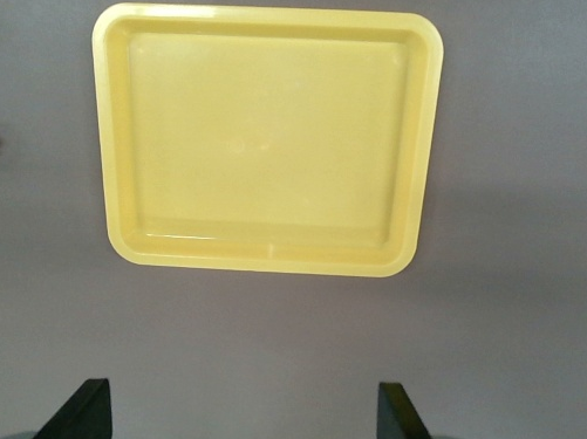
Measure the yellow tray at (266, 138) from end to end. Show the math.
Physical size ≈ 33.5 cm
Edges: (99, 133), (432, 146)
Apparent size = √((432 - 99)² + (146 - 133)²) = 333 px
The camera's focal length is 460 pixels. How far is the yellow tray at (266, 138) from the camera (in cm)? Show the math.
Depth = focal length × physical size / apparent size = 460 × 33.5 / 333 = 46.3 cm
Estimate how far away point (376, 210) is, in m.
0.501
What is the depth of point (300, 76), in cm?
46.1
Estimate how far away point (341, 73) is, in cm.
45.8
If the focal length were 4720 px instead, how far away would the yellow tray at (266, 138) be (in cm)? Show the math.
Depth = focal length × physical size / apparent size = 4720 × 33.5 / 333 = 474.8 cm
